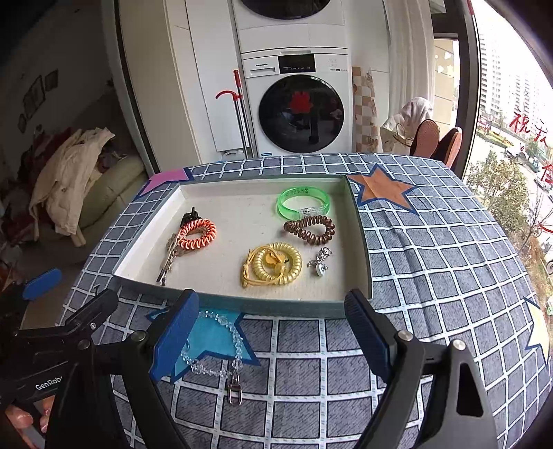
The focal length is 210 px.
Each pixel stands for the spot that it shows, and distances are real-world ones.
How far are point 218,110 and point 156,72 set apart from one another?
48.6 centimetres

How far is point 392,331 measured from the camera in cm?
7.1

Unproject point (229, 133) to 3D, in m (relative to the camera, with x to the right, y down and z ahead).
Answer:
(-0.258, -0.634, 1.198)

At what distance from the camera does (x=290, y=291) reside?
20.9cm

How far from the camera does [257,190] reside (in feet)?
1.111

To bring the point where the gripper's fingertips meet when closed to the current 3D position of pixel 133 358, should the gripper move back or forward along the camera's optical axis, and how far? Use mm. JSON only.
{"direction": "back", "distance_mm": 73}

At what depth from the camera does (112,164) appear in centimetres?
87.8

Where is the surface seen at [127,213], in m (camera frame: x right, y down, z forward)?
(-0.306, -0.047, 0.378)

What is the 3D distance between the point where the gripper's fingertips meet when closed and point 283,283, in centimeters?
8.4

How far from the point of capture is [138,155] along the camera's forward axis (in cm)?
98.8

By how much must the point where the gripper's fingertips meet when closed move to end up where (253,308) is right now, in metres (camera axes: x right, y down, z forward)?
(-0.017, 0.030, 0.055)

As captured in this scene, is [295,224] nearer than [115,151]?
Yes

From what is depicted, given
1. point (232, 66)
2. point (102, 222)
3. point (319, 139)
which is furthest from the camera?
point (319, 139)

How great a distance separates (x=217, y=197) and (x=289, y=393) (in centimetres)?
31.0

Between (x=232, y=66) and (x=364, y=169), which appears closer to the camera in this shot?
(x=364, y=169)

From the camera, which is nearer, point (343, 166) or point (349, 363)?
point (349, 363)

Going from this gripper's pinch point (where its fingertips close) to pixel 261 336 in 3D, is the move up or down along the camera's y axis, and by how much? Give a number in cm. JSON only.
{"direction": "down", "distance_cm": 5.5}

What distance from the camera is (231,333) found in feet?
0.601

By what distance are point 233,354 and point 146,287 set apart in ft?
0.387

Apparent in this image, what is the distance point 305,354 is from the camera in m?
0.158

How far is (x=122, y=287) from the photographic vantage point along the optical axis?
234 millimetres

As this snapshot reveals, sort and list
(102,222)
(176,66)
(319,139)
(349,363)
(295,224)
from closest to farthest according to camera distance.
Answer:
1. (349,363)
2. (295,224)
3. (176,66)
4. (102,222)
5. (319,139)

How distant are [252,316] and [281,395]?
0.083 meters

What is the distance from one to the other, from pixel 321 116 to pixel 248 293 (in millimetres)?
1172

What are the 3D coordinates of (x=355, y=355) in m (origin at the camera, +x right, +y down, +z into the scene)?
(0.072, 0.102, 0.150)

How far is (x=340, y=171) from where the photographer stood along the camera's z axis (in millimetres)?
378

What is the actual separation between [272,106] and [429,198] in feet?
3.399
